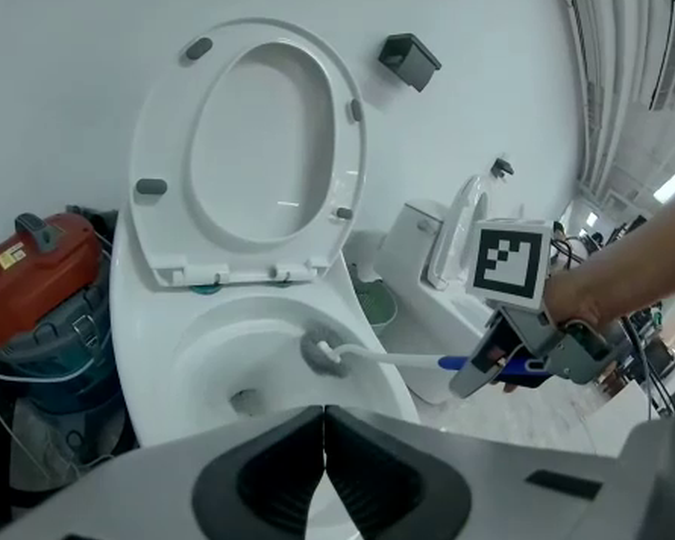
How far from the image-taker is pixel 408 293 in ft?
2.79

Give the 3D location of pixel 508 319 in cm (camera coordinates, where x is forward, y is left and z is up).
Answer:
(16.6, -14.3, -3.8)

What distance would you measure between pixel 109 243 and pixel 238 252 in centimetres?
37.3

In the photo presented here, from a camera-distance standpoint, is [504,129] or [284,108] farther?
[504,129]

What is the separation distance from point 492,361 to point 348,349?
259mm

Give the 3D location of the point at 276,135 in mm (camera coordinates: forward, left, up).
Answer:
(338, 94, 218)

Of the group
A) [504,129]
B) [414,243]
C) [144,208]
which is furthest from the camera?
[504,129]

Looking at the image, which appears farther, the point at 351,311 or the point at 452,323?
the point at 452,323

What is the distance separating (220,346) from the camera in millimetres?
357

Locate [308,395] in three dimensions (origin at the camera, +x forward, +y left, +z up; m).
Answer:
(0.409, 0.055, -0.248)

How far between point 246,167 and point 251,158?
16 mm

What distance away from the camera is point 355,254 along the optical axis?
3.594 ft

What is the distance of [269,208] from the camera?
372 mm

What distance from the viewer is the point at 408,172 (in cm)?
100.0

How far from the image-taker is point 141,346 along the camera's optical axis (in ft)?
0.69

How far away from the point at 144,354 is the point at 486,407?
1.40 metres

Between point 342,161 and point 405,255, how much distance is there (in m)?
0.54

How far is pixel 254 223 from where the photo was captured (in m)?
0.36

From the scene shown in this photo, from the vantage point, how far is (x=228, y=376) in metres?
0.39

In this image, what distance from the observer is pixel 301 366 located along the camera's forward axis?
1.425ft

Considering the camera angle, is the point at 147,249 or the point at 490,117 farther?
the point at 490,117

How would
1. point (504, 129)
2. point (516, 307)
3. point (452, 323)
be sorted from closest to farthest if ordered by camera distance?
point (516, 307)
point (452, 323)
point (504, 129)

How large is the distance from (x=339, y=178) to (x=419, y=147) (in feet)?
2.47
